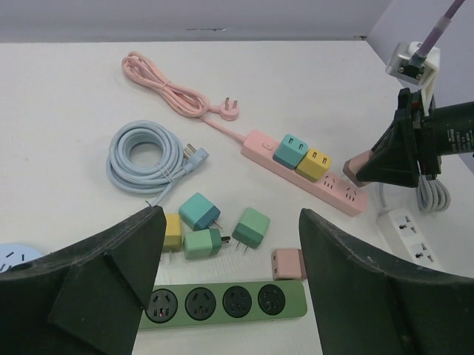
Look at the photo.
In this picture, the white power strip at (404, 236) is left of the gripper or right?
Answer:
Right
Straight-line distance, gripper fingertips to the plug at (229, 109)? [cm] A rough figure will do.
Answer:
40 cm
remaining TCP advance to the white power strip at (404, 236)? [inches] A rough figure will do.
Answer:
6 in
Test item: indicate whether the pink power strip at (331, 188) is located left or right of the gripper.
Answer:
Right
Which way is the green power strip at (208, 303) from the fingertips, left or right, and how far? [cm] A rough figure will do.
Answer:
Left by 3 cm
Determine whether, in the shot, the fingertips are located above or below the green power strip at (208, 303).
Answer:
Above
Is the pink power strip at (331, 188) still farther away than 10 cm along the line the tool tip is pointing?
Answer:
Yes
